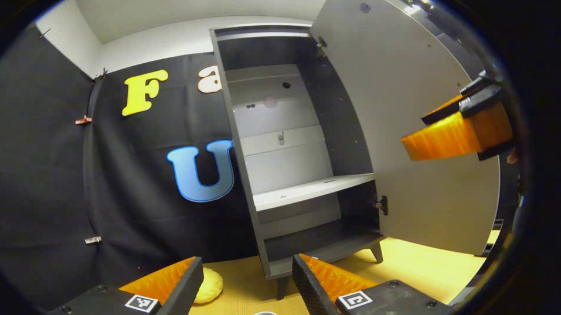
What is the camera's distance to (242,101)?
2.423 ft

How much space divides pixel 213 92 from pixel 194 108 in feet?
0.53

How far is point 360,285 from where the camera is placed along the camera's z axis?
0.277 ft

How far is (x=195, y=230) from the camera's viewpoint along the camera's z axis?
29.04 inches

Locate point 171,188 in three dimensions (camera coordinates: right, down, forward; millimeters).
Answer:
(-497, 159, 746)

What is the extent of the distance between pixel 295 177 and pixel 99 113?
113.3 cm

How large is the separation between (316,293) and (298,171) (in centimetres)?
65.5

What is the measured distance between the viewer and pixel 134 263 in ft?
1.92

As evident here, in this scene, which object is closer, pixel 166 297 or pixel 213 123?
pixel 166 297

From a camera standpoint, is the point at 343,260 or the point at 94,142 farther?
the point at 94,142

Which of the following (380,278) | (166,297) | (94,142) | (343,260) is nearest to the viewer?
(166,297)

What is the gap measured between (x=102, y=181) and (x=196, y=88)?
0.78 meters

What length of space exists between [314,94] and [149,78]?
93.4cm

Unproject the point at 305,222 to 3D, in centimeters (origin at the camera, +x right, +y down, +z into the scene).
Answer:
(10.4, 27.5, 67.3)

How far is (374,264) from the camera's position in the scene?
0.47 metres

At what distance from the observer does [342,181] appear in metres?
0.50

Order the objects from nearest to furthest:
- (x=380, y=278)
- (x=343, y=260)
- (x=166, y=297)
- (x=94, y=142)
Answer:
(x=166, y=297)
(x=380, y=278)
(x=343, y=260)
(x=94, y=142)

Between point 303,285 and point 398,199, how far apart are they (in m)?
0.42

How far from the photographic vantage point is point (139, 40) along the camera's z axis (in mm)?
863

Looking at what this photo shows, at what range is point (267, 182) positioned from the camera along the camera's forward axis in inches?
27.98

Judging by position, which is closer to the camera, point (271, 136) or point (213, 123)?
point (271, 136)

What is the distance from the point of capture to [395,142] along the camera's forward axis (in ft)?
1.32

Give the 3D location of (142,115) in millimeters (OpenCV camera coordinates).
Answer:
(-706, -269, 766)
